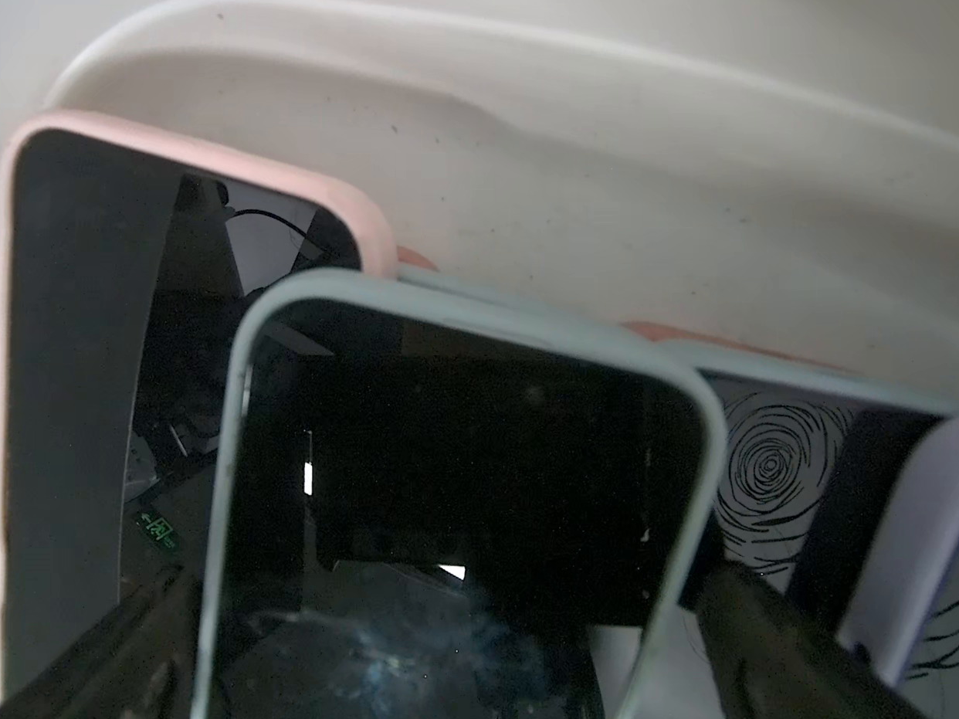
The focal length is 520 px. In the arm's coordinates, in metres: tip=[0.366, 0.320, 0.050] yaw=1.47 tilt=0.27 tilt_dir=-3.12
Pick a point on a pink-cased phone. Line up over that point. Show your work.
Pink-cased phone: pixel (83, 353)
Where the gripper would land: (463, 480)
Gap right in the image ≈ -0.073 m
Gap up in the image ≈ 0.038 m
Image right, in the arm's axes = (cos(yaw), sin(yaw)) = (cos(1.47), sin(1.47)) = (0.101, 0.995)
Image up, in the arm's axes = (-sin(yaw), cos(yaw)) = (-0.995, 0.101)
Move = gap right × image right + gap up × image up = -0.073 × (0.101, 0.995) + 0.038 × (-0.995, 0.101) = (-0.045, -0.069) m
Goal = tip + move = (0.366, 0.320) + (-0.045, -0.069) = (0.321, 0.251) m
Distance to move = √((-0.045)² + (-0.069)²) = 0.082 m
Lined up before moving (within 0.02 m)? 0.082 ≥ 0.02, so no
